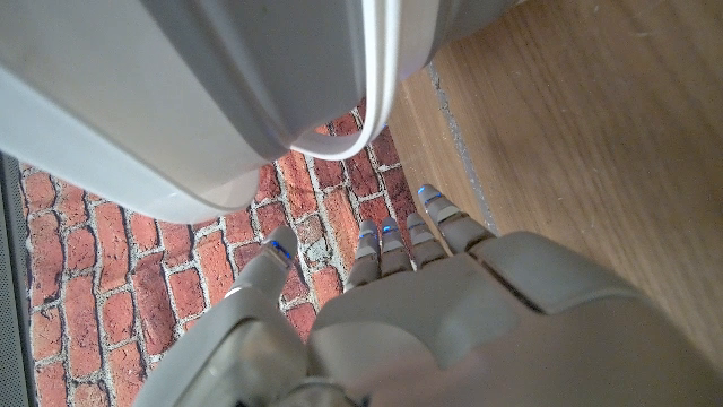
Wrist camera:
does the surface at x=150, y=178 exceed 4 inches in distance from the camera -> No.
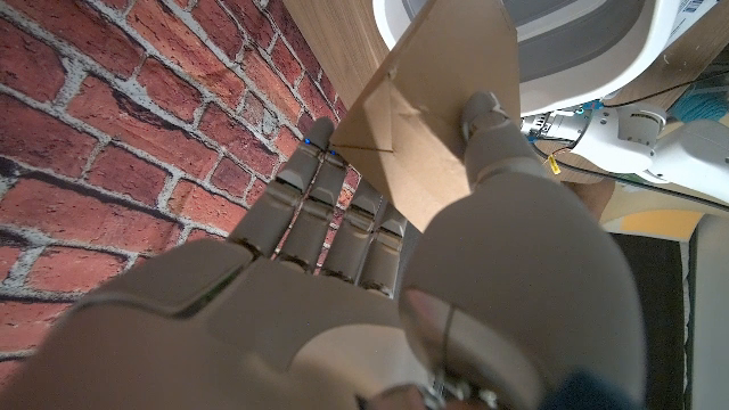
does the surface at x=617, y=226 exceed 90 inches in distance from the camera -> No.
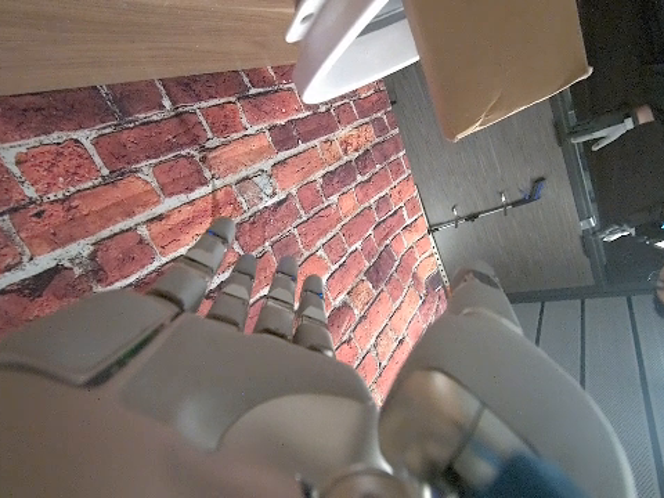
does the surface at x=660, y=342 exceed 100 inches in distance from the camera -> No.
